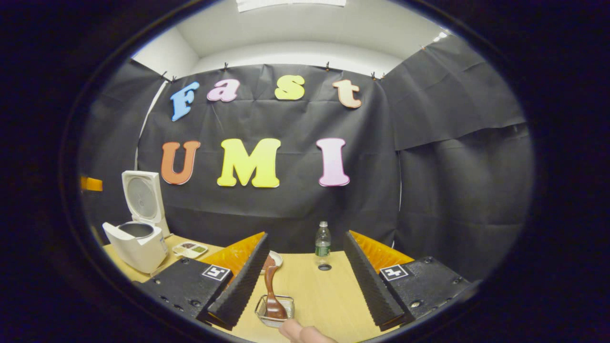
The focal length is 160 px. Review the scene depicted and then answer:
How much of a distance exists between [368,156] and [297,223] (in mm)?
599

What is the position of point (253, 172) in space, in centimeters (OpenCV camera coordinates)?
(-27.9, -1.2, 78.0)

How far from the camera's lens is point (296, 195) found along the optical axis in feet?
2.572

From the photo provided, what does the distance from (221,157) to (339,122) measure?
2.420 ft

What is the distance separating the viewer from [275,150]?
80.7 centimetres

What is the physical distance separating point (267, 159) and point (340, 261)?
68.4cm

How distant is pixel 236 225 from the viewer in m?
0.722

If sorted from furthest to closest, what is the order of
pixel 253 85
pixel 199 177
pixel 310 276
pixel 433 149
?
pixel 253 85
pixel 199 177
pixel 433 149
pixel 310 276

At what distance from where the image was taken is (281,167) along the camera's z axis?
2.614 feet

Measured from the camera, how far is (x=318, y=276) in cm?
45.6

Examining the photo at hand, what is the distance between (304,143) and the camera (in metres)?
0.830

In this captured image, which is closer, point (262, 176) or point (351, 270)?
point (351, 270)

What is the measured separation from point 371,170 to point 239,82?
44.44 inches

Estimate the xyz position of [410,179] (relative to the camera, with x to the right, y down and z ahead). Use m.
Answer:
(0.608, 0.031, 0.736)

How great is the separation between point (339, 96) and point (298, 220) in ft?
3.052

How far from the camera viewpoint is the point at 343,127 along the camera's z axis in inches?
33.92

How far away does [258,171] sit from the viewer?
78.0 cm

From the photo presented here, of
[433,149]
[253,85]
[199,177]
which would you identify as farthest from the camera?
[253,85]

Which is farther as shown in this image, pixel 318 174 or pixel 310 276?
pixel 318 174

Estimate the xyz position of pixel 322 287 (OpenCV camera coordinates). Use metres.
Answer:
(0.058, 0.437, 0.381)

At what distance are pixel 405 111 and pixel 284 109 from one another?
78.5 cm

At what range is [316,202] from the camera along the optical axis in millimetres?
790
